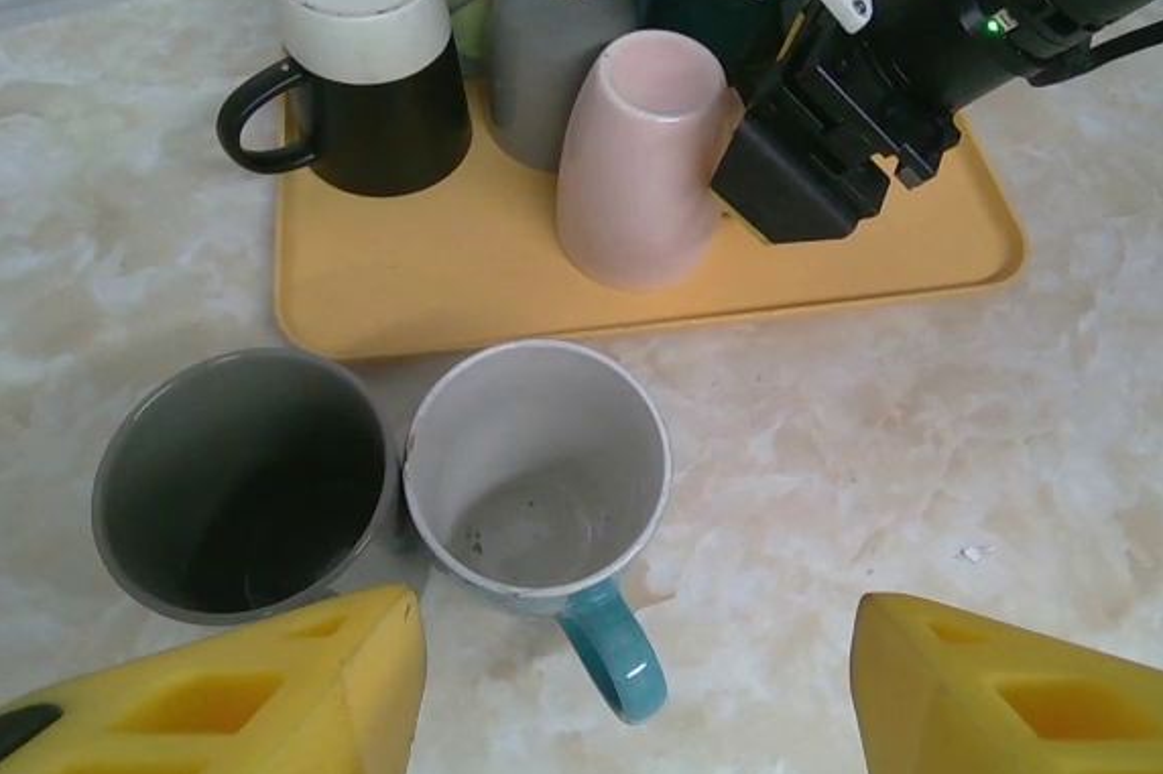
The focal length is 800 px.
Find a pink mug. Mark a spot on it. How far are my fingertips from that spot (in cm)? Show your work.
Where the fingertips would meet: at (639, 629), depth ≈ 9.4 cm
Pink mug: at (653, 118), depth ≈ 31.6 cm
Ahead = object depth − fingertip depth = 31.6 − 9.4 = 22.2 cm
Right of the fingertips ≈ 0.7 cm
Down from the fingertips ≈ -12.1 cm
Straight-line distance = √(ahead² + right² + down²) = √(22.2² + 0.7² + (-12.1)²) = 25.3 cm
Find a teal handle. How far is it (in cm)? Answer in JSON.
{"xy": [602, 630], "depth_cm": 23.8}
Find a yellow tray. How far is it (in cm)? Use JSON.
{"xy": [446, 269], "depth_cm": 38.9}
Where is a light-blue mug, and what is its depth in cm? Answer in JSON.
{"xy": [535, 468], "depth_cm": 32.2}
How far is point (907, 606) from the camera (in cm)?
8.5
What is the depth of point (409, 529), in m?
0.245
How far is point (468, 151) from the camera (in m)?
0.425
